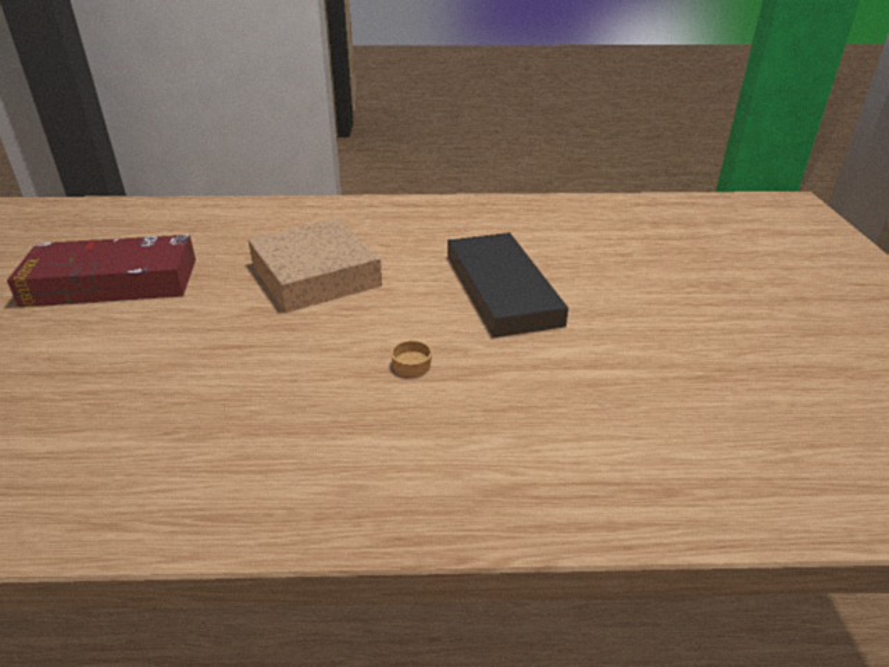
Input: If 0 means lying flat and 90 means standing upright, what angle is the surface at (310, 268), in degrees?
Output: 1 degree
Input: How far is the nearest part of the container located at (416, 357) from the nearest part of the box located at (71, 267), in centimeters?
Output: 21.6 cm
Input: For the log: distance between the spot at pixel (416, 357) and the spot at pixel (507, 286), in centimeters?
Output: 11.2 cm
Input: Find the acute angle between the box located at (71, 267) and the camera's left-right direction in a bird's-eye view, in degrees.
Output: 8 degrees
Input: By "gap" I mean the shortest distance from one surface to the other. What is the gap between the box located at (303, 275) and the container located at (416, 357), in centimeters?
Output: 10.4 cm
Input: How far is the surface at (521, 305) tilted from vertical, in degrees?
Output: 90 degrees
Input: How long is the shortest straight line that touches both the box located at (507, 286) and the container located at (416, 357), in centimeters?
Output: 5.9 cm
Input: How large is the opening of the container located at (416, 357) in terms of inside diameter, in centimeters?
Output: 2.9 cm
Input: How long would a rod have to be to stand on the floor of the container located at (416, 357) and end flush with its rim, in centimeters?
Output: 1.0 cm
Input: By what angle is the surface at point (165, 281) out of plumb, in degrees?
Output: 0 degrees
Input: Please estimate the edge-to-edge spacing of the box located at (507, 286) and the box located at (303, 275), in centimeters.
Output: 7.2 cm
